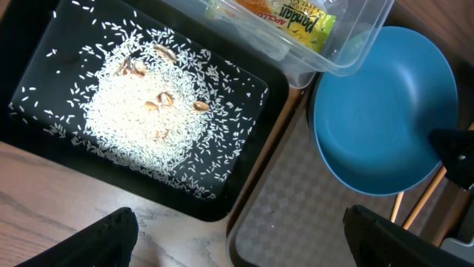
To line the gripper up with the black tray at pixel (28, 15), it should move 20.4 cm to the left and 7.4 cm up.
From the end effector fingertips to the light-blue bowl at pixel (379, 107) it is 32.0 cm.
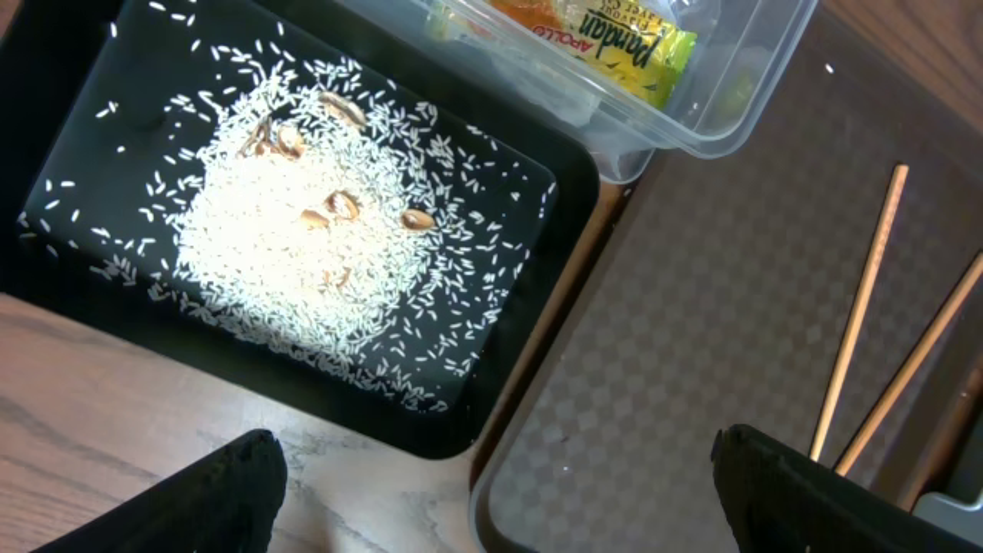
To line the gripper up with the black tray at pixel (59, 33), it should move 20.4 cm to the left and 7.3 cm up.
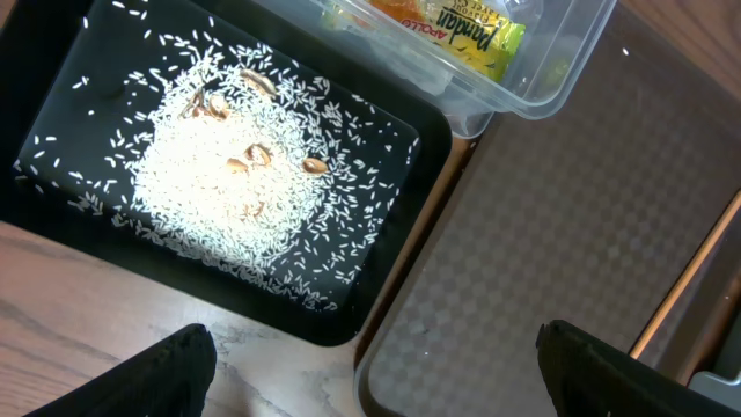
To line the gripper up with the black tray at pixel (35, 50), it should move 21.2 cm to the left and 5.9 cm up.
